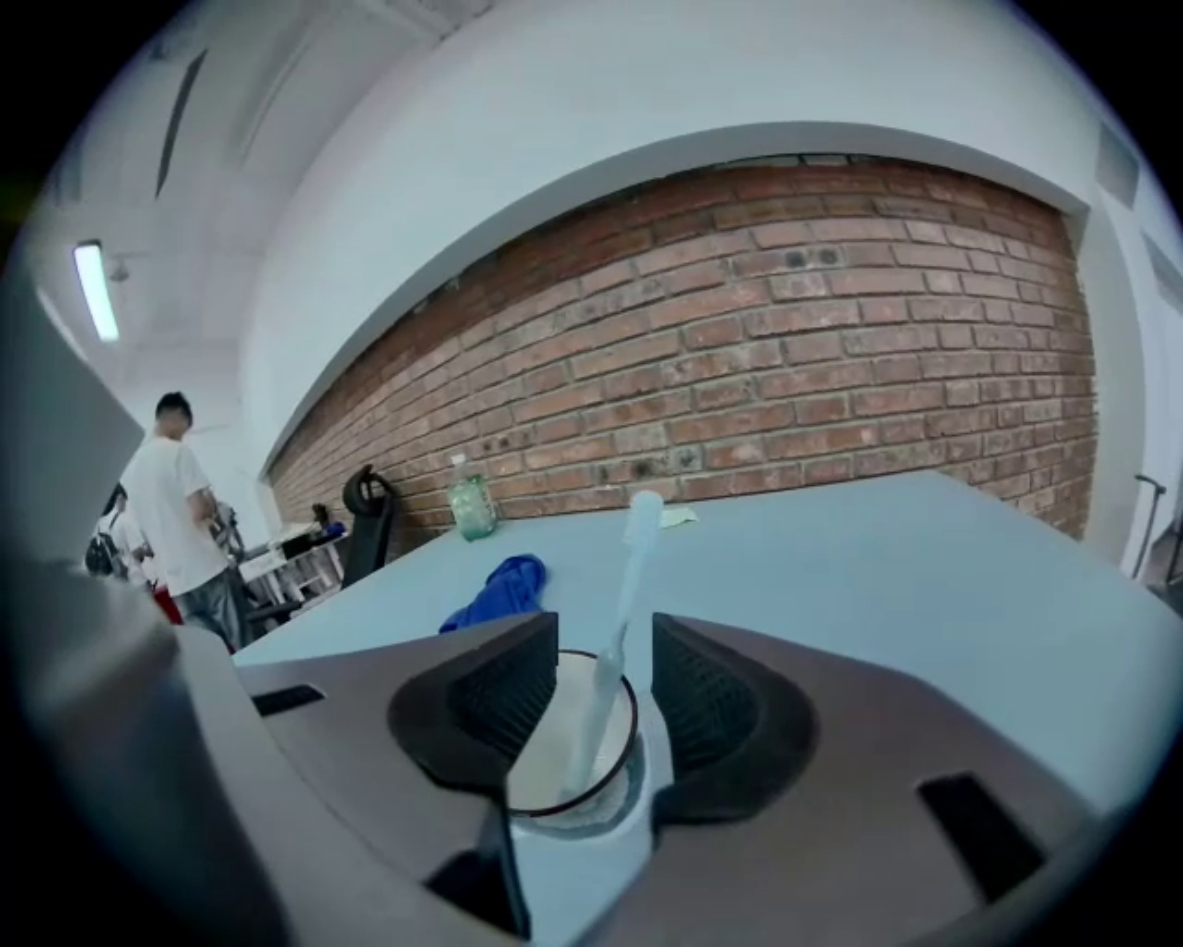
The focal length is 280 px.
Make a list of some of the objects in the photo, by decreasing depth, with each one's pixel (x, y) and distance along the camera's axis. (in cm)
1. black office chair: [372, 502], 75.4 cm
2. clear green bottle: [468, 496], 61.7 cm
3. blue cloth: [514, 587], 33.5 cm

